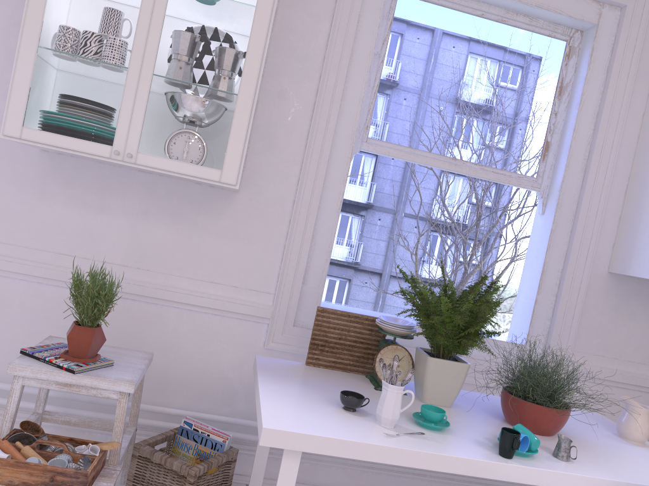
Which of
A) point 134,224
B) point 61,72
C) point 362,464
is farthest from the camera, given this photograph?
point 362,464

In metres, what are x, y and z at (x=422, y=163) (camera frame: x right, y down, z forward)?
(0.47, -0.38, 2.68)

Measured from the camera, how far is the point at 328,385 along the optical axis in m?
2.00

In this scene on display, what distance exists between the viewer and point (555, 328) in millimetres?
2691

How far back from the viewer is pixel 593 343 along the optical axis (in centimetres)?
273

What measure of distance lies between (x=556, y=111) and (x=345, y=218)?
3288 millimetres

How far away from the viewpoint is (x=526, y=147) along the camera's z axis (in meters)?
2.77

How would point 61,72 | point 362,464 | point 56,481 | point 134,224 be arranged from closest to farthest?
point 56,481 < point 61,72 < point 134,224 < point 362,464

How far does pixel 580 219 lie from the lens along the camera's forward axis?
2672 mm

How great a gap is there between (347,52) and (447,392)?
1484mm

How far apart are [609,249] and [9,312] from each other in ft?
8.90

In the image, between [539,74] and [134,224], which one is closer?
[134,224]

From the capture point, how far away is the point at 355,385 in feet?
6.77

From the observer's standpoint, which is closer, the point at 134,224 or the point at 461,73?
the point at 134,224

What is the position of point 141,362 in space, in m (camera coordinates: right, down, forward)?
(-0.68, 0.44, 2.07)

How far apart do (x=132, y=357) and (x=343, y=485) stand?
1135mm

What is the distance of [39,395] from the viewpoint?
7.03ft

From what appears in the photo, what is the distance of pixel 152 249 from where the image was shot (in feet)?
7.85

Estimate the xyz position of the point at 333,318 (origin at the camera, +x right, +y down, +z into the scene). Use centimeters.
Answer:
(3, 30, 221)

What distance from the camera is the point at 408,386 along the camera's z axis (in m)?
2.20

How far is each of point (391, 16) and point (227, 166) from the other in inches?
46.7

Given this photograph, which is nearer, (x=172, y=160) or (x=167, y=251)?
(x=172, y=160)

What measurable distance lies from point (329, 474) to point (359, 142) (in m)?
1.53
